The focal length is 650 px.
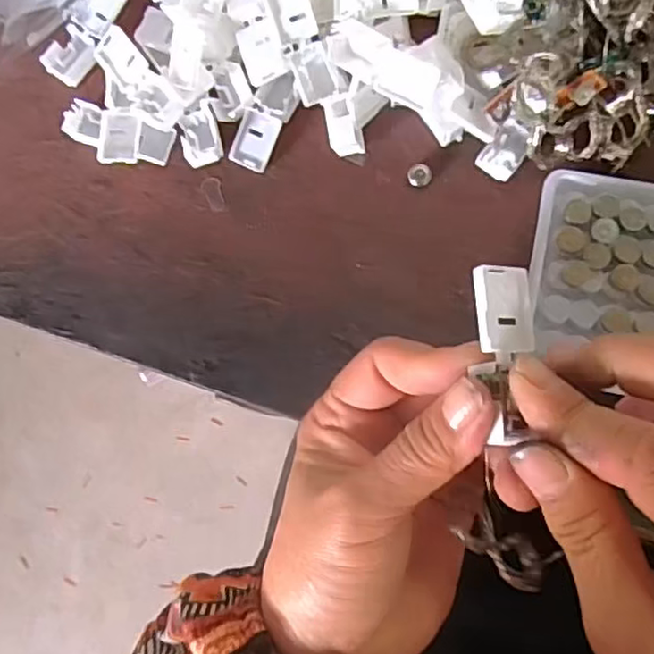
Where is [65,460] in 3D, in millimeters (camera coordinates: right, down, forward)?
(-435, 222, 1074)

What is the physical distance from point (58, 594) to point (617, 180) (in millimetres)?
1085

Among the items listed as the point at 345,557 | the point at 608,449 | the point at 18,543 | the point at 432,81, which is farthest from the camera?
the point at 18,543

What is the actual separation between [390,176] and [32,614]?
1.065 metres

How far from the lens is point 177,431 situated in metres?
1.045

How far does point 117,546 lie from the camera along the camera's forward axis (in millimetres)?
1055

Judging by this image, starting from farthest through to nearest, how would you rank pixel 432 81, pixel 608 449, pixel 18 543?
1. pixel 18 543
2. pixel 432 81
3. pixel 608 449

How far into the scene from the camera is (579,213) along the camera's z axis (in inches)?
11.18

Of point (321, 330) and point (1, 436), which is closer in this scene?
point (321, 330)

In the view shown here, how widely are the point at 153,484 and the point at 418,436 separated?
93.0 cm

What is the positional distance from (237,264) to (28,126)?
0.136m

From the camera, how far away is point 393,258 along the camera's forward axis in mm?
308

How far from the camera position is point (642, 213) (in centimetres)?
28.0

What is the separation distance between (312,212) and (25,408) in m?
0.942

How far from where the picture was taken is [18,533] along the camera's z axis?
3.484 feet

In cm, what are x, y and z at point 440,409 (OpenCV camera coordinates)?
(3.5, 2.6, 19.9)

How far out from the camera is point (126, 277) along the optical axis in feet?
1.062

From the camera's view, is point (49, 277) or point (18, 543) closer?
point (49, 277)

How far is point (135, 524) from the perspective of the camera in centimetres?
104.9

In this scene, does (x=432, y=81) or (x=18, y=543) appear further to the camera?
(x=18, y=543)

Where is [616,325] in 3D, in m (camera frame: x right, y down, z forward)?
(0.125, -0.001, 0.278)

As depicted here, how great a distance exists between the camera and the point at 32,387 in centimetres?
109.3
